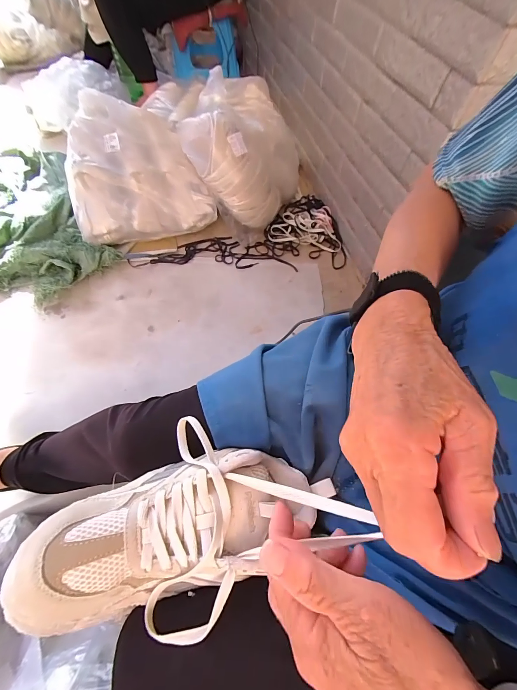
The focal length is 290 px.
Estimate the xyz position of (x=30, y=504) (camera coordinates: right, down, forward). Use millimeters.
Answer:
(-401, 281, 518)

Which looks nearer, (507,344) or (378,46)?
(507,344)

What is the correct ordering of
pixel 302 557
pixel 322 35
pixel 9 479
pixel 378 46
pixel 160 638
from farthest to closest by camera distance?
pixel 322 35 > pixel 378 46 > pixel 9 479 > pixel 160 638 > pixel 302 557

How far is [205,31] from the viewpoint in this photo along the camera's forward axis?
1502 mm

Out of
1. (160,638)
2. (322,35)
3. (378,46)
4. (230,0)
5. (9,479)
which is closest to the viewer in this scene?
(160,638)

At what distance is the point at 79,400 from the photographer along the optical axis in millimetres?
703

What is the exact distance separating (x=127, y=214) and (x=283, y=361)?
0.78m

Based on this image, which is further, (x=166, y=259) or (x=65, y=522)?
(x=166, y=259)

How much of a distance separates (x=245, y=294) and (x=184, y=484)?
675mm

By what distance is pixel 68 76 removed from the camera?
1.04 metres

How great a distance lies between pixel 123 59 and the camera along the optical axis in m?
1.42

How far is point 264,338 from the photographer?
2.577 ft

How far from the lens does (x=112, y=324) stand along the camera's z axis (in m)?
0.78

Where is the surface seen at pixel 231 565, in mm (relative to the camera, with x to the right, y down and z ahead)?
(-20, 165, 220)

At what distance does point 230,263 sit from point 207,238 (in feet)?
0.48

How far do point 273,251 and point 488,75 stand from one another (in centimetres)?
59.8

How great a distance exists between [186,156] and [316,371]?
899mm

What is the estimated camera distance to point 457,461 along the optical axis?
5.30 inches

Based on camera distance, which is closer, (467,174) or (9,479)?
(467,174)

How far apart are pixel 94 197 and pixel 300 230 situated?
63.2cm

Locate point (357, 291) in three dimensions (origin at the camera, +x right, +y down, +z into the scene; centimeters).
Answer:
(29.3, -15.7, 87.1)

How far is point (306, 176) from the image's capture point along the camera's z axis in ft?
3.73

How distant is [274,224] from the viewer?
99.9cm
